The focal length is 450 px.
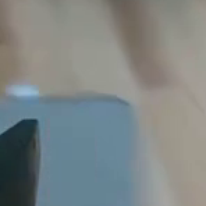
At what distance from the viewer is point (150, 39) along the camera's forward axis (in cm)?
41.8

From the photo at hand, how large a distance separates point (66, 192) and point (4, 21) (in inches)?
8.23

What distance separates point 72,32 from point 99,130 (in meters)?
0.13

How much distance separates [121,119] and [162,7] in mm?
160

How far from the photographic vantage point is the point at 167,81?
386 millimetres

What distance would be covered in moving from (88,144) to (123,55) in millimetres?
112

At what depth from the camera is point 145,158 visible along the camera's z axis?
338mm

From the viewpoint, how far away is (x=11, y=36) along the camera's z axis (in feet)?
1.39

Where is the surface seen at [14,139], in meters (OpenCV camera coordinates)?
(-0.018, 0.007, 0.093)

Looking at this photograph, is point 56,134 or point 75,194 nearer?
point 75,194

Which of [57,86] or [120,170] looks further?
[57,86]

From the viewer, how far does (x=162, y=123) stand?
0.36 metres

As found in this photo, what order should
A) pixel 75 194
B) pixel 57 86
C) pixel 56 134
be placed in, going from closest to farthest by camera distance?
pixel 75 194 < pixel 56 134 < pixel 57 86

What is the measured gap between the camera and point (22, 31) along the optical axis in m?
0.43

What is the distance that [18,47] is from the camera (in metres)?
0.41

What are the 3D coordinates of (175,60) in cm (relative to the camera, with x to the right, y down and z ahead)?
(6.4, -3.8, 40.0)

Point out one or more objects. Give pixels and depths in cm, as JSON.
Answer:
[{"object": "cloth", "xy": [84, 187], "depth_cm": 30.4}]

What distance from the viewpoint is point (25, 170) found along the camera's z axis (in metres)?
0.09
